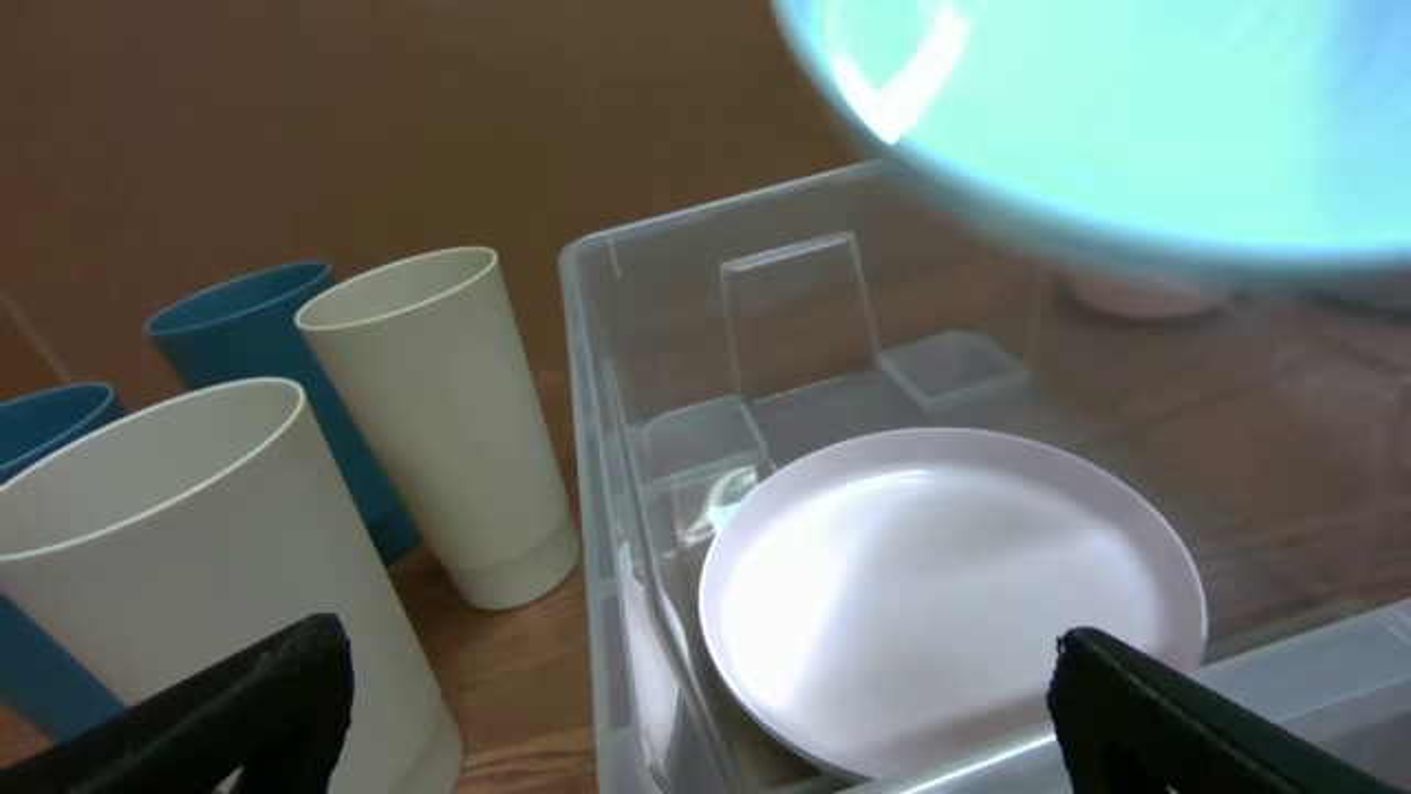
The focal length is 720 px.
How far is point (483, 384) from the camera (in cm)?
30.7
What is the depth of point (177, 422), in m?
0.244
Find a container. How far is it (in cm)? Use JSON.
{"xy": [801, 318], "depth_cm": 45.8}
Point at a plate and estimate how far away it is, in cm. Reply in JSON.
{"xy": [933, 543], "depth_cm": 32.0}
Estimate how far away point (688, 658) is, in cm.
30.9
